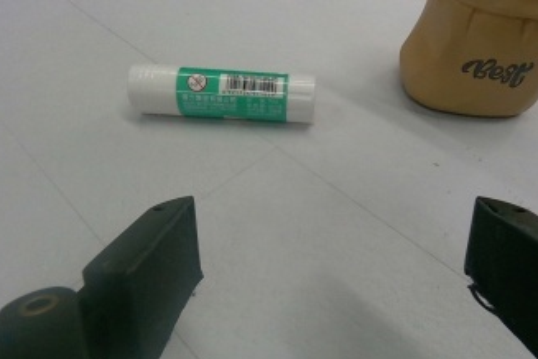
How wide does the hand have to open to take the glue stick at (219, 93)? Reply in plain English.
The glue stick at (219, 93) is approximately 2.4cm in width.
